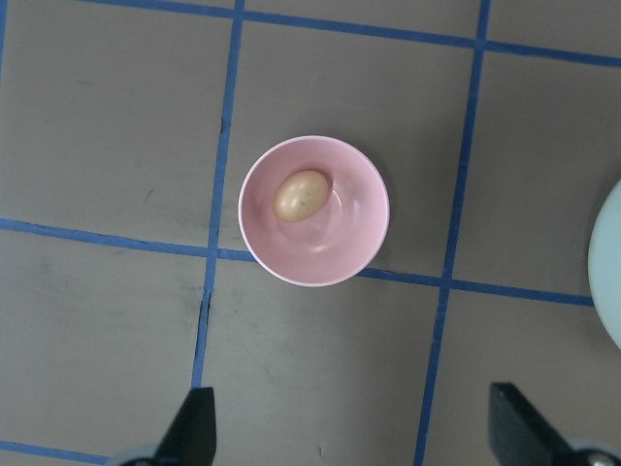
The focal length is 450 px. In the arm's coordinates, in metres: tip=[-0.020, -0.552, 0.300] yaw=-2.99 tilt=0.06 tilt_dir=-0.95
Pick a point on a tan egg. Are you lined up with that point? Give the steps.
Tan egg: at (301, 196)
Spot straight below the gripper: (334, 283)
Error right in the picture ≈ -0.030 m
Error up in the picture ≈ 0.079 m
Picture right, in the arm's axes = (cos(yaw), sin(yaw)) = (cos(-2.99), sin(-2.99)) = (-0.989, -0.151)
Picture up, in the arm's axes = (-sin(yaw), cos(yaw)) = (0.151, -0.989)
Move = error right × picture right + error up × picture up = -0.030 × (-0.989, -0.151) + 0.079 × (0.151, -0.989) = (0.042, -0.074) m
New position = tip + move = (-0.020, -0.552) + (0.042, -0.074) = (0.022, -0.626) m
Distance to move = √(0.042² + (-0.074)²) = 0.085 m
Lined up (within 0.02 m)? 0.085 ≥ 0.02, so no
